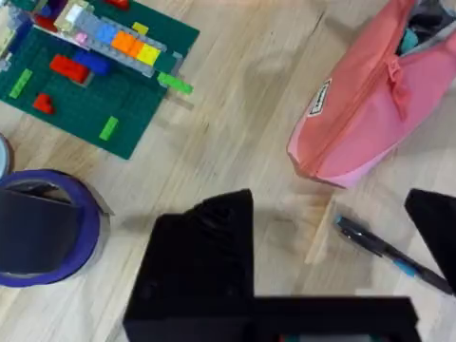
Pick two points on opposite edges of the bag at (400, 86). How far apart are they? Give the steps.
Real size ~ 9.8 cm
Edges: (349, 48), (431, 110)
Size in the image = sqrt((431 - 349)**2 + (110 - 48)**2) = 103 px
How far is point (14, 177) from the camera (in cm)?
28.9
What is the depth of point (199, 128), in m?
0.358
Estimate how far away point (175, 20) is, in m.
0.378
